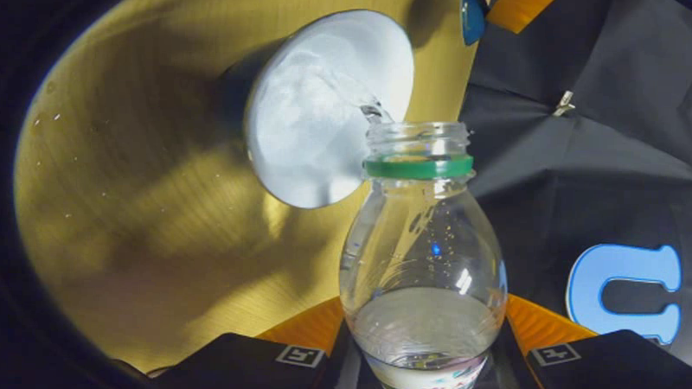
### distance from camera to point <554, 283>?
349 mm

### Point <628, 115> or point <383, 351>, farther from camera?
Point <628, 115>

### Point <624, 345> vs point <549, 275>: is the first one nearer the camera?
Yes

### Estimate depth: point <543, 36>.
484 mm

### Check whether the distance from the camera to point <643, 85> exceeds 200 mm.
Yes

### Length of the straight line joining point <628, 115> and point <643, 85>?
124 mm

